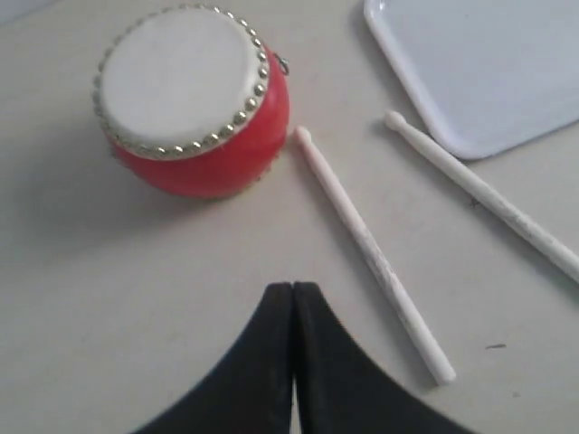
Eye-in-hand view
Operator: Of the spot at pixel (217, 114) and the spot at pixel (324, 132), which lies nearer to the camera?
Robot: The spot at pixel (217, 114)
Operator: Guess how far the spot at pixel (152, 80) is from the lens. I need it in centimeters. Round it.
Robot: 30 centimetres
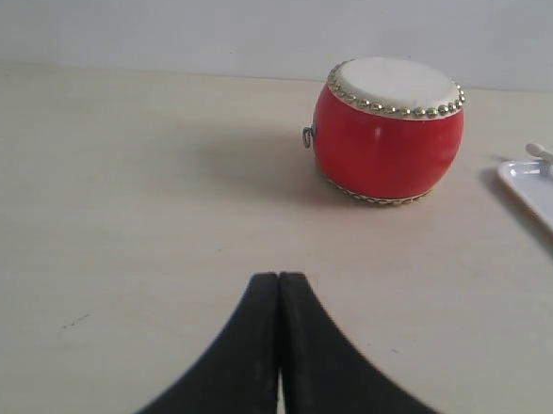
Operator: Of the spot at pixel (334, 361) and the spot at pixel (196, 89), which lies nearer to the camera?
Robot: The spot at pixel (334, 361)
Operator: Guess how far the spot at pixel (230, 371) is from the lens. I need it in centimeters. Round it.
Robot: 8 centimetres
